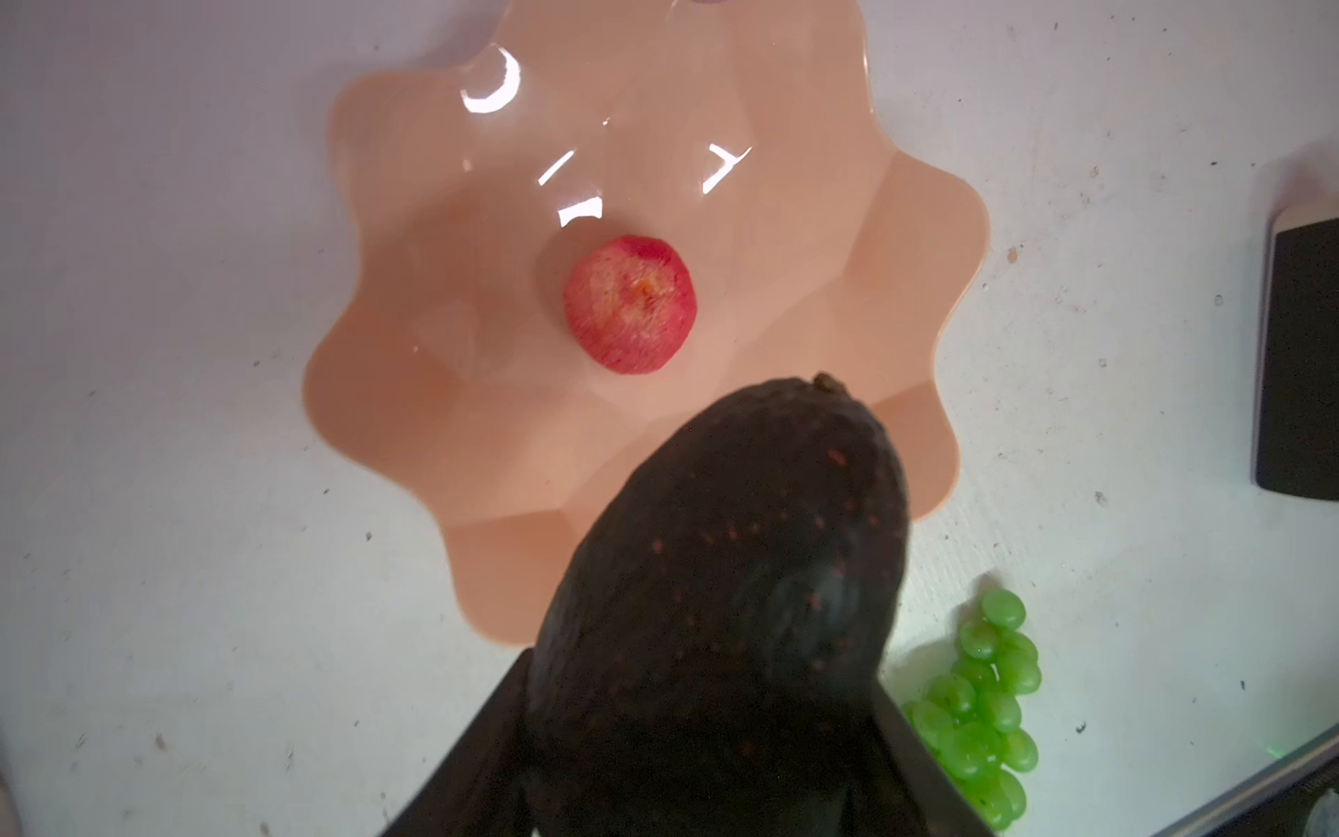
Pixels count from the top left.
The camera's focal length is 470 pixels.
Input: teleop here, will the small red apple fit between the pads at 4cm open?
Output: no
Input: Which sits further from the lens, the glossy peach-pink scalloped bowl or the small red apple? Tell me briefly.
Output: It would be the glossy peach-pink scalloped bowl.
